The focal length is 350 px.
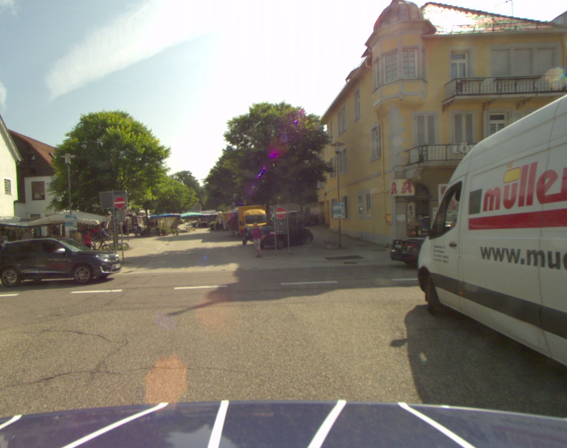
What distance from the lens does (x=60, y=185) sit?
20033 millimetres

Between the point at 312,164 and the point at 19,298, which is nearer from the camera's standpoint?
the point at 19,298

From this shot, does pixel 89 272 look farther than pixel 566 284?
Yes

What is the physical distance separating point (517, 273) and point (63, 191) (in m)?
23.7

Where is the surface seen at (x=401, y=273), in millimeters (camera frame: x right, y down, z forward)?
(3516, 1544, 11589)

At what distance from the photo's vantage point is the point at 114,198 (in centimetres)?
1929

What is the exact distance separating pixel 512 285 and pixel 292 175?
1947 centimetres

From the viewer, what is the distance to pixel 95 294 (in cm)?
922

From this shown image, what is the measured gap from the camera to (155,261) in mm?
17814

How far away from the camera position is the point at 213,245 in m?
24.8

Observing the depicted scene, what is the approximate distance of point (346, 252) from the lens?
18.0 meters

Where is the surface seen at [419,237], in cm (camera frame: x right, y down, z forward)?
(201, 22, 577)

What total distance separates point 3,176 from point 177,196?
18092mm

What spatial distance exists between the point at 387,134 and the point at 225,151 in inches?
423

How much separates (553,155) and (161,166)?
22.6 meters

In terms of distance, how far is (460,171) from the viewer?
518cm

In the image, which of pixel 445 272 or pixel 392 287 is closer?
pixel 445 272

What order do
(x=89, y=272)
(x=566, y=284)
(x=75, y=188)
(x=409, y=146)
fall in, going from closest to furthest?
1. (x=566, y=284)
2. (x=89, y=272)
3. (x=409, y=146)
4. (x=75, y=188)

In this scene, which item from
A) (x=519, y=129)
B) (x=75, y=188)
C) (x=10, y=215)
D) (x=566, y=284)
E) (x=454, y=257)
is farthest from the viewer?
(x=10, y=215)

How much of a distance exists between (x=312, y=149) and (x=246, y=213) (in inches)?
335

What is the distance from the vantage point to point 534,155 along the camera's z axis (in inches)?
141

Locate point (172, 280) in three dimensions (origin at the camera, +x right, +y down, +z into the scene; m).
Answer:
(-3.95, 1.98, 11.59)

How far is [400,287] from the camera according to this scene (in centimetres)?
895
